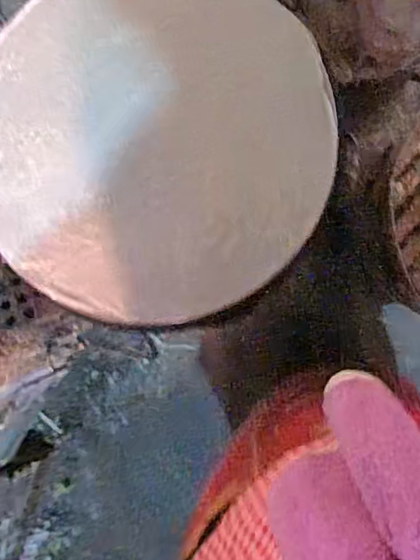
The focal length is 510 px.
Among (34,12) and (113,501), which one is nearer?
(34,12)

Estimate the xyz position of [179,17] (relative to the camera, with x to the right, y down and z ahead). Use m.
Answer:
(-0.029, -0.268, 0.497)

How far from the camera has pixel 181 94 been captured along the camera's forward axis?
0.512 metres

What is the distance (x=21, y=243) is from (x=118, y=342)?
0.881m

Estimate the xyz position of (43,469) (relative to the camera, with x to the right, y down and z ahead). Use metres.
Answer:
(-0.397, 0.454, 1.460)

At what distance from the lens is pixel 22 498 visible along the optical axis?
1371 mm

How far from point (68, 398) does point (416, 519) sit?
1347 millimetres

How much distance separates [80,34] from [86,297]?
0.872ft

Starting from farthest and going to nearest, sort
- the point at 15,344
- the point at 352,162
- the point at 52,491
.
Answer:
the point at 52,491, the point at 15,344, the point at 352,162

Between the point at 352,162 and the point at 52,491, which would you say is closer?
the point at 352,162

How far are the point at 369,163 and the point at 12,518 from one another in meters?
1.165

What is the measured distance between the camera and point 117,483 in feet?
5.084

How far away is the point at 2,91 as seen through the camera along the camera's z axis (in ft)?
1.811

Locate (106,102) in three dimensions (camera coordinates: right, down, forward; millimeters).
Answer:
(-102, -186, 527)

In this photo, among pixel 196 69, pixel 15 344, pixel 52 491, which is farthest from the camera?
pixel 52 491

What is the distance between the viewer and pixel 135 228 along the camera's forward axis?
21.05 inches

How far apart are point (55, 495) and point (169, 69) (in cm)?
128.9

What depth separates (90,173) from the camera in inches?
21.16

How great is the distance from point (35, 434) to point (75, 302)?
0.990m

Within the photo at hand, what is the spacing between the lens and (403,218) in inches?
23.31

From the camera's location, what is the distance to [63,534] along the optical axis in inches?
59.98

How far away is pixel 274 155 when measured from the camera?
1.680 feet

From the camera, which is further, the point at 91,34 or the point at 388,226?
the point at 388,226
